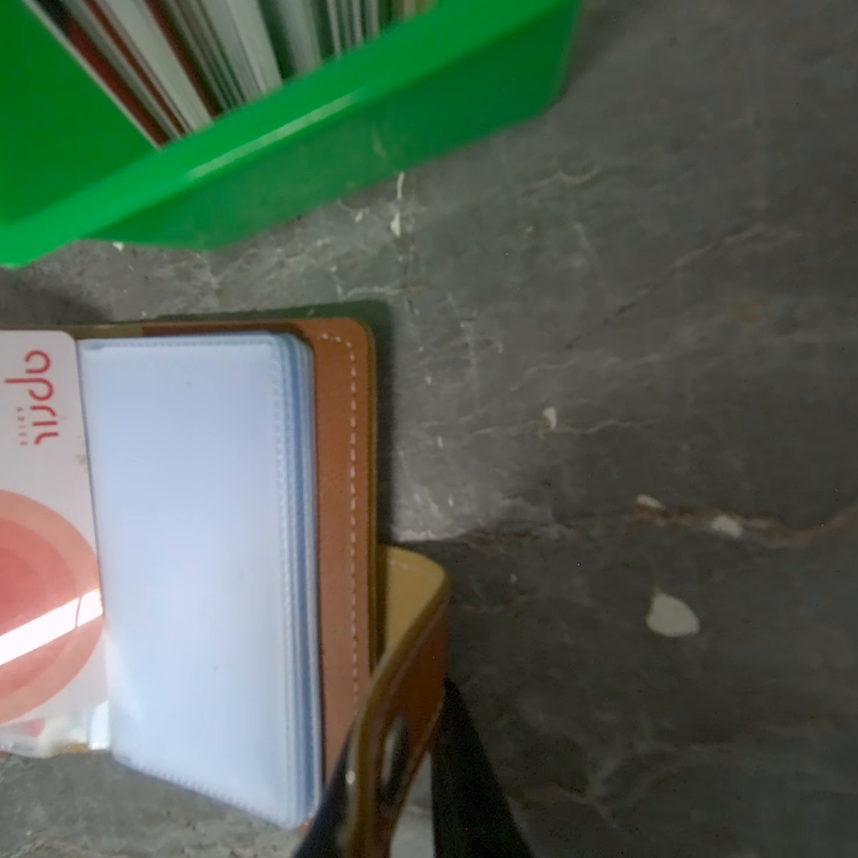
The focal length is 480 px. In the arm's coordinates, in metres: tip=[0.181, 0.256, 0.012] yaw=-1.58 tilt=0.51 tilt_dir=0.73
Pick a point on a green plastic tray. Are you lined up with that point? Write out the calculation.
Green plastic tray: pixel (55, 174)
Where the gripper would land: (417, 691)
Offset right in the image: about -0.049 m
Offset up in the image: about 0.091 m
Image right, in the arm's axes = (cos(yaw), sin(yaw)) = (cos(-1.58), sin(-1.58)) = (-0.009, -1.000)
Image up, in the arm's axes = (-sin(yaw), cos(yaw)) = (1.000, -0.009)
Move = offset right * image right + offset up * image up = -0.049 * (-0.009, -1.000) + 0.091 * (1.000, -0.009) = (0.091, 0.048) m
Target = tip + move = (0.181, 0.256) + (0.091, 0.048) = (0.272, 0.304) m
Distance to move = sqrt(0.091^2 + 0.048^2) = 0.103 m
Lined up (within 0.02 m)? 0.103 >= 0.02, so no
